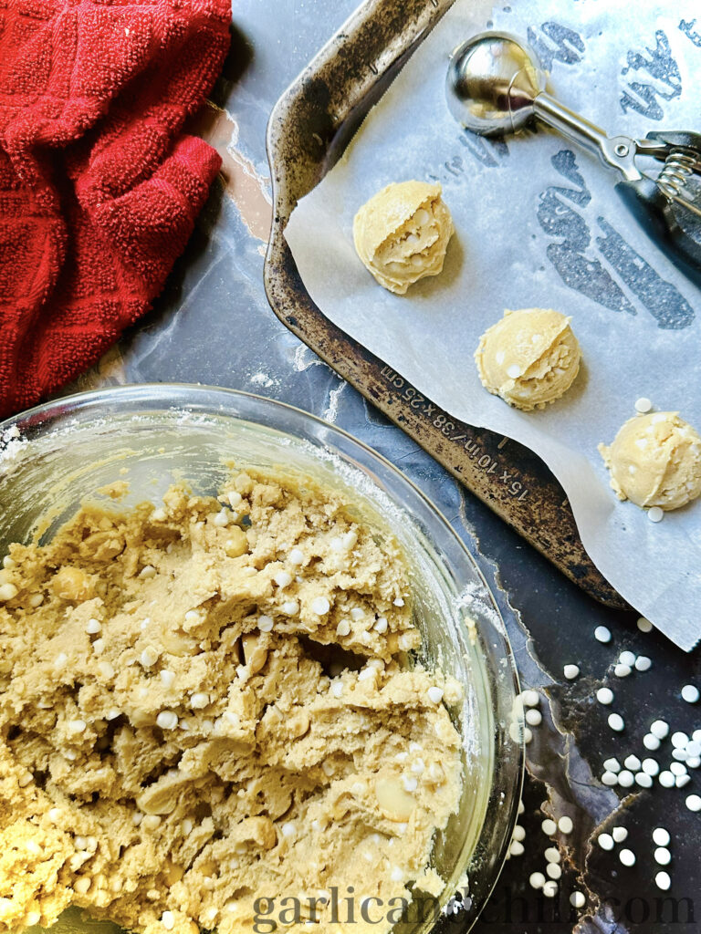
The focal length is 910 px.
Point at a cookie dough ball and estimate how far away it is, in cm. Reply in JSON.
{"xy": [402, 233], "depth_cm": 35.0}
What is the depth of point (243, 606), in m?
0.331
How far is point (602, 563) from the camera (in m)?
0.355
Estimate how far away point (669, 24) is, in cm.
36.1
